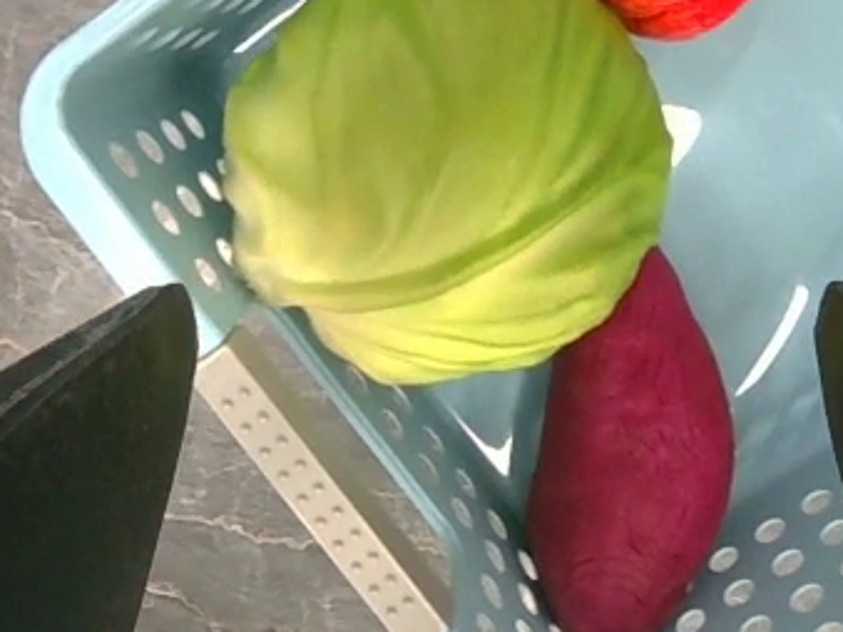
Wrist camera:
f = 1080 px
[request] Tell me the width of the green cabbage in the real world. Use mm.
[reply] 88 millimetres.
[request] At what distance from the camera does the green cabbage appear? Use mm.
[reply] 203 millimetres.
